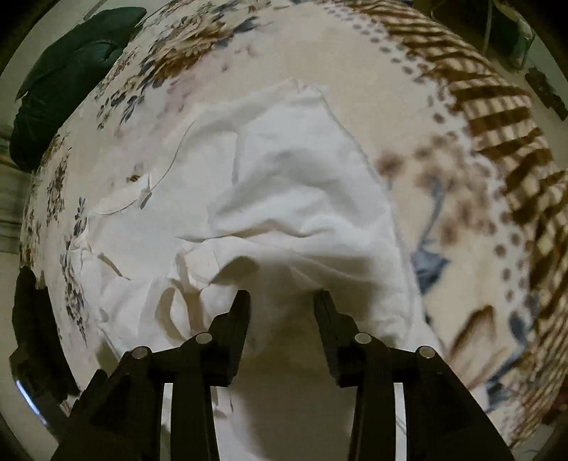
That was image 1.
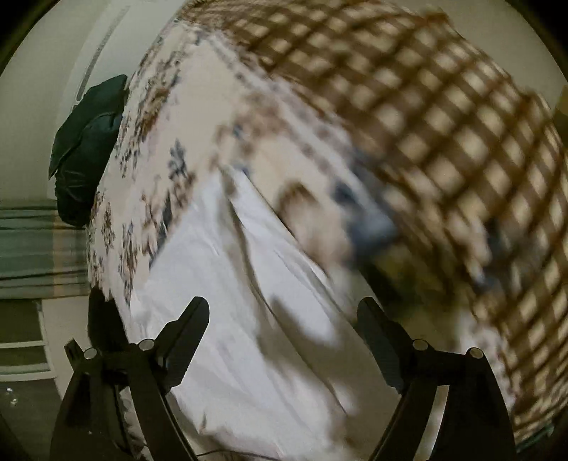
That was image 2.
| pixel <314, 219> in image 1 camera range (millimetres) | 123 |
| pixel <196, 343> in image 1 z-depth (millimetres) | 72 |
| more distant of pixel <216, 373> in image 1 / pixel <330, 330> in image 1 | pixel <330, 330> in image 1 |
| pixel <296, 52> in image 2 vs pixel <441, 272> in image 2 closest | pixel <441, 272> in image 2 |
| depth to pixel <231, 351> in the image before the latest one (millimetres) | 74 |
